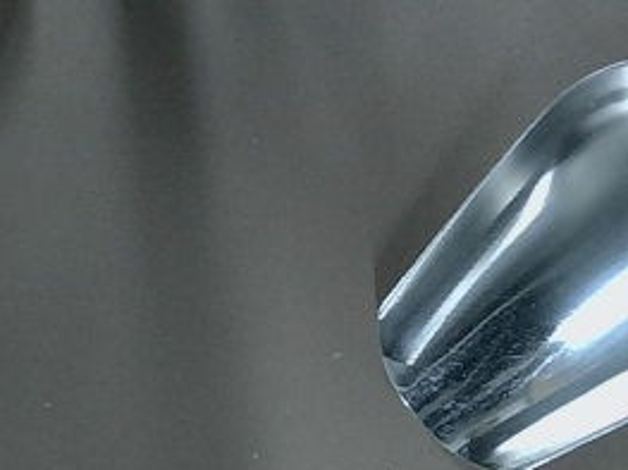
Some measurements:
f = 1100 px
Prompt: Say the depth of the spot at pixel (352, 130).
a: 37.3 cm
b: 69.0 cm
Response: a: 37.3 cm

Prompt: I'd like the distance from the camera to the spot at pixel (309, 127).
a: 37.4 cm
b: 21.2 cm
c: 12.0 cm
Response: a: 37.4 cm

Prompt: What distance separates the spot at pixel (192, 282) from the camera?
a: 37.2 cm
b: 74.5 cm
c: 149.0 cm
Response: a: 37.2 cm

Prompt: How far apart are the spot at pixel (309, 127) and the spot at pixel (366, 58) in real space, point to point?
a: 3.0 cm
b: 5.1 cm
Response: a: 3.0 cm

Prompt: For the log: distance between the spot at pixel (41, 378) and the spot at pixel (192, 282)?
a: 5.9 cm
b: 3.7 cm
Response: a: 5.9 cm

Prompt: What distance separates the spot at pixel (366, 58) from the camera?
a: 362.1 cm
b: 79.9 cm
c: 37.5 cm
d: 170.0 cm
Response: c: 37.5 cm

